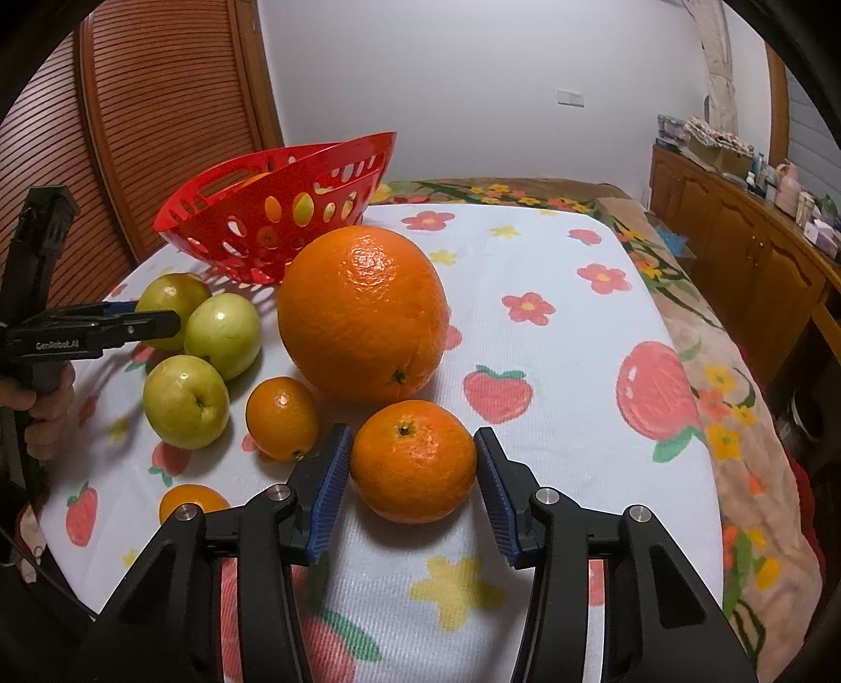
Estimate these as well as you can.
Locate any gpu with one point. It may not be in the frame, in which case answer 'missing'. missing
Where in the image do you see a small tangerine, and how far from the camera (in meters)? It may not be in the frame, in which case answer 'missing'. x=414, y=461, 0.097 metres
